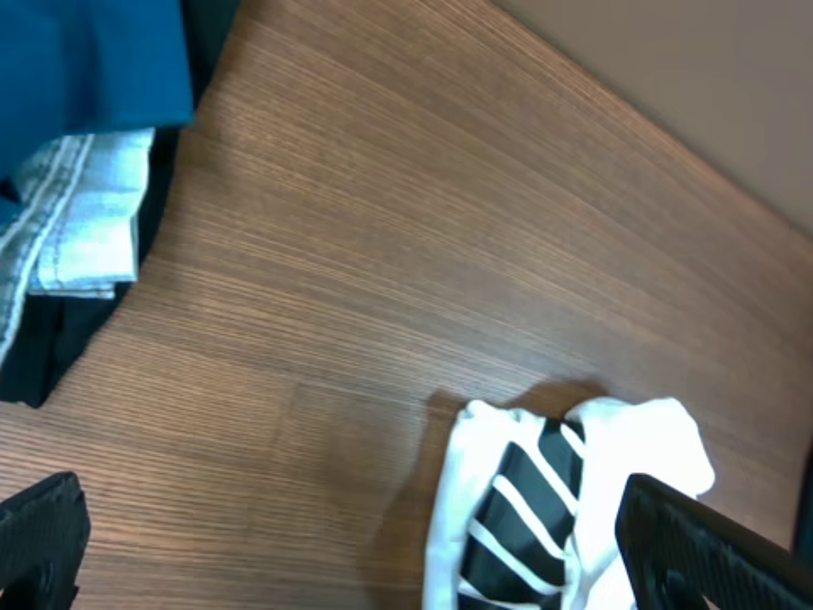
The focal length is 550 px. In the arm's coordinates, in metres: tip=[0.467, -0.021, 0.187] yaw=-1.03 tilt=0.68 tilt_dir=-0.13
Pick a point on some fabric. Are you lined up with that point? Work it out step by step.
Fabric: at (63, 321)
Going straight down, the gripper lands at: (173, 395)
Offset right in the image ≈ -0.049 m
Offset up in the image ≈ 0.034 m
Image right, in the arm's axes = (cos(yaw), sin(yaw)) = (cos(-1.03), sin(-1.03)) = (0.515, -0.857)
Image up, in the arm's axes = (-sin(yaw), cos(yaw)) = (0.857, 0.515)
Move = offset right × image right + offset up × image up = -0.049 × (0.515, -0.857) + 0.034 × (0.857, 0.515) = (0.004, 0.060) m
Goal = tip + move = (0.467, -0.021) + (0.004, 0.060) = (0.471, 0.039) m
Distance to move = √(0.004² + 0.060²) = 0.060 m
Lined up (within 0.02 m)? 0.060 ≥ 0.02, so no
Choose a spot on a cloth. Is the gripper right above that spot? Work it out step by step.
Cloth: at (522, 553)
Going straight down, the gripper lands at: (173, 395)
Offset right in the image ≈ 0.196 m
Offset up in the image ≈ -0.098 m
Image right, in the arm's axes = (cos(yaw), sin(yaw)) = (cos(-1.03), sin(-1.03)) = (0.515, -0.857)
Image up, in the arm's axes = (-sin(yaw), cos(yaw)) = (0.857, 0.515)
Move = offset right × image right + offset up × image up = 0.196 × (0.515, -0.857) + (-0.098) × (0.857, 0.515) = (0.017, -0.218) m
Goal = tip + move = (0.467, -0.021) + (0.017, -0.218) = (0.484, -0.239) m
Distance to move = √(0.017² + (-0.218)²) = 0.219 m
Lined up (within 0.02 m)? 0.219 ≥ 0.02, so no
